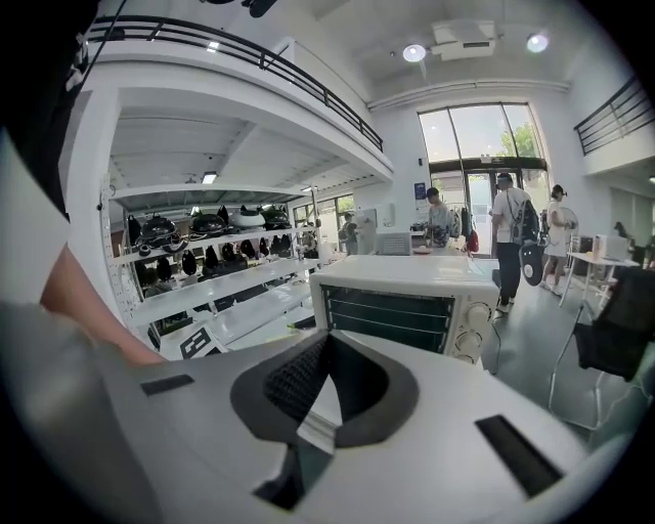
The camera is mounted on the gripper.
Comparing the surface at (396, 144) with the oven at (404, 303), the object at greater depth is the surface at (396, 144).
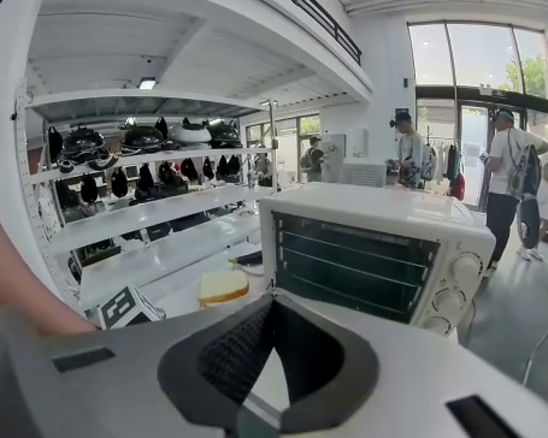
Comparing the surface at (325, 225) with the surface at (192, 125), the object at greater depth is the surface at (192, 125).
